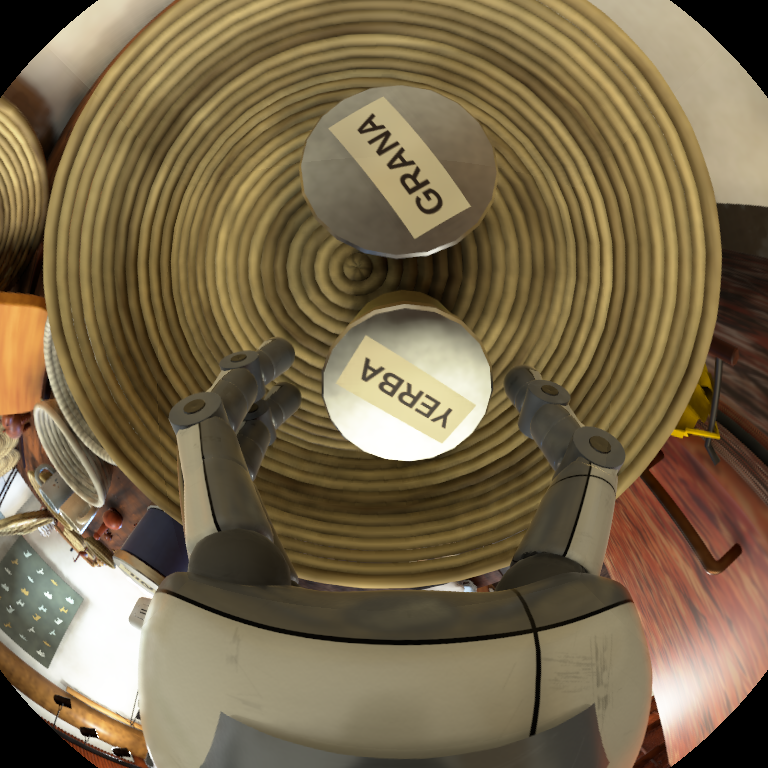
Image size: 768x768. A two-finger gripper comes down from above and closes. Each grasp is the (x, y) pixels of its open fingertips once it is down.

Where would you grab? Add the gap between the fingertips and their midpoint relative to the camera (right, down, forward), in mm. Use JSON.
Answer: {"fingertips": [[296, 188], [501, 195]], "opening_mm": 89, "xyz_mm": [6, -83, 100]}

